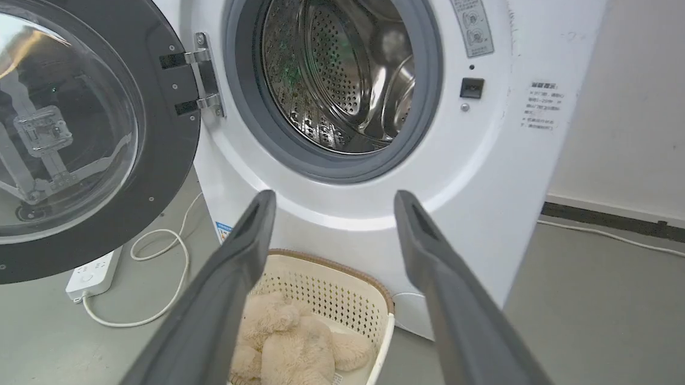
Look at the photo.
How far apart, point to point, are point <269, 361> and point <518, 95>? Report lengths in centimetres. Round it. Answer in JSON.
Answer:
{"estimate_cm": 49}
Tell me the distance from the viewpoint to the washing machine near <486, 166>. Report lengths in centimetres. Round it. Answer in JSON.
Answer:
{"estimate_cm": 35}
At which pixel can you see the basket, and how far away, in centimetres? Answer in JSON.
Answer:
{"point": [334, 294], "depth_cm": 58}
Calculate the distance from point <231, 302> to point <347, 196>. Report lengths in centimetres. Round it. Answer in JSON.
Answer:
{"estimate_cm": 42}
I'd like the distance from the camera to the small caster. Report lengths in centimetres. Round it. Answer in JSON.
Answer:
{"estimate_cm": null}
